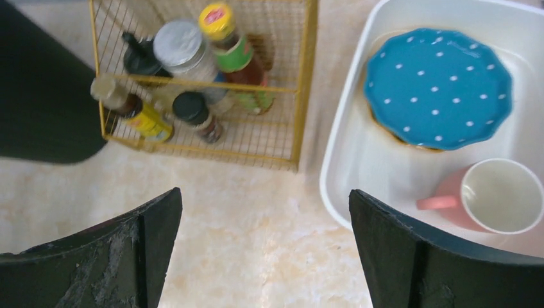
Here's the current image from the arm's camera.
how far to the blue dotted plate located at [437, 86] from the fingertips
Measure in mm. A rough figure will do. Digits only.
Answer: 378
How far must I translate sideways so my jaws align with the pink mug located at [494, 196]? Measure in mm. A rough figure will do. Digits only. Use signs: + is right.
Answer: 298
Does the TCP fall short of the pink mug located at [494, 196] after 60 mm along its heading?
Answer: yep
